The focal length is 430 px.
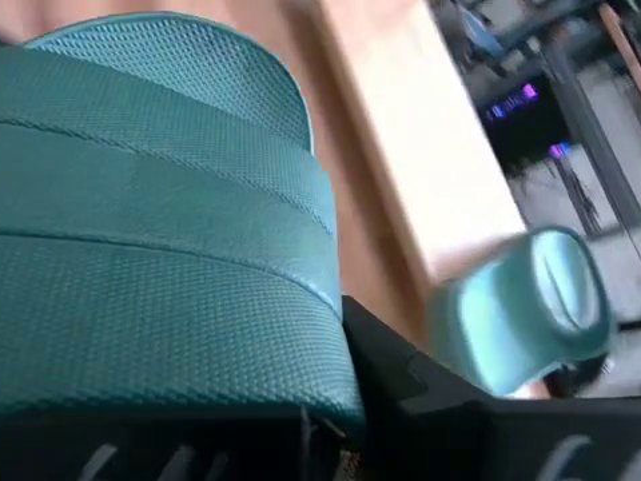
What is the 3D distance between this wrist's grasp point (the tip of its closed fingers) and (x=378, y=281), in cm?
24.0

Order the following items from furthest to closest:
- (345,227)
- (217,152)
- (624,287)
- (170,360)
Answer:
(624,287) > (345,227) > (217,152) > (170,360)

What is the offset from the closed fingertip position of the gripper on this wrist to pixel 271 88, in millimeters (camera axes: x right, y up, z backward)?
(-15, 59, -6)

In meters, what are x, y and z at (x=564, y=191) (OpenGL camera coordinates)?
(1.815, 0.365, -3.375)

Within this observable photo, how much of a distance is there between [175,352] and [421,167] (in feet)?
1.053

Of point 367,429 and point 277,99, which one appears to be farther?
point 277,99

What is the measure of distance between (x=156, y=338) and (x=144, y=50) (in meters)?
0.079

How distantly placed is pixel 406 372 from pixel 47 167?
0.069 m

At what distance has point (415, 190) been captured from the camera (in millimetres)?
337

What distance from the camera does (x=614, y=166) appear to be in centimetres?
287.4

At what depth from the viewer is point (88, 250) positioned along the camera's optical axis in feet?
0.212

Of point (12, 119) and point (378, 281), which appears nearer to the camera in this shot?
point (12, 119)

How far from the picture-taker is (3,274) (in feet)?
0.193

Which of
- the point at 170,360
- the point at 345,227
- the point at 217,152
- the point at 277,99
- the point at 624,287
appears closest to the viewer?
the point at 170,360

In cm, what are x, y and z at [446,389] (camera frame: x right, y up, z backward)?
(1.8, -2.1, -6.3)

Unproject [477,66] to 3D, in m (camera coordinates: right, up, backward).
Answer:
(1.171, 1.312, -3.341)

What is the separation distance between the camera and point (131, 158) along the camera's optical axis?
0.078m

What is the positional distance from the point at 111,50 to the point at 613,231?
3.623 meters

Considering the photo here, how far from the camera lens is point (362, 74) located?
0.348 m

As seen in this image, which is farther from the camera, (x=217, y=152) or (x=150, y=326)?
(x=217, y=152)

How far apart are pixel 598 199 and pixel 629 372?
3.927ft

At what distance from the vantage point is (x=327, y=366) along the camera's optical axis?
0.221ft

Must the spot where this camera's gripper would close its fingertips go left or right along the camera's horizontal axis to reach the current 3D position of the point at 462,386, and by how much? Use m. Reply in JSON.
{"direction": "right", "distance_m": 0.019}

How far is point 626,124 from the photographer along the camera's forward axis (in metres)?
2.931

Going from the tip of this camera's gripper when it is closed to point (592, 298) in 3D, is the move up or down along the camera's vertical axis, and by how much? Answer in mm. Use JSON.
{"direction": "down", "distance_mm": 33}

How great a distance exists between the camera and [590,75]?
2.969m

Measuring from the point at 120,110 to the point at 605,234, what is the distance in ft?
11.907
